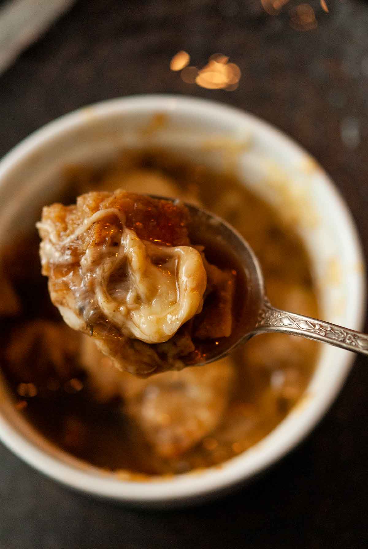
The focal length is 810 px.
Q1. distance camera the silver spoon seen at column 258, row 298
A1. 20.4 cm

